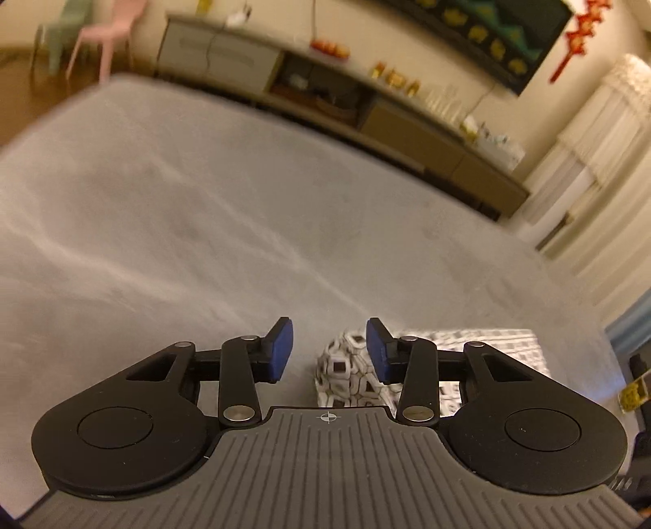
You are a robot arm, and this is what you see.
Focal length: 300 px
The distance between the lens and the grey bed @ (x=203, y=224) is 23.6 cm.
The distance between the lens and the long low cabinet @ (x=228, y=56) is 119.1 cm.
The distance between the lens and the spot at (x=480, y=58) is 135.1 cm.
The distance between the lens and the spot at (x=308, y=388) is 17.0 cm.
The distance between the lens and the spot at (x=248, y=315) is 20.1 cm.
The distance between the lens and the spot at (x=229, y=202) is 26.7 cm.
